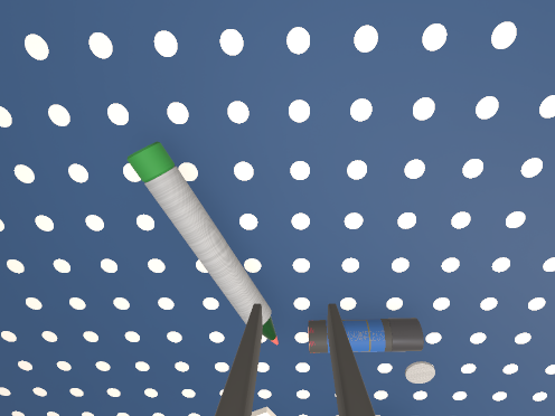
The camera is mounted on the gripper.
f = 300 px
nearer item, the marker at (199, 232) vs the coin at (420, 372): the marker
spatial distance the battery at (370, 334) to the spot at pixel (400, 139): 4 inches
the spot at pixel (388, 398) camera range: 8 inches
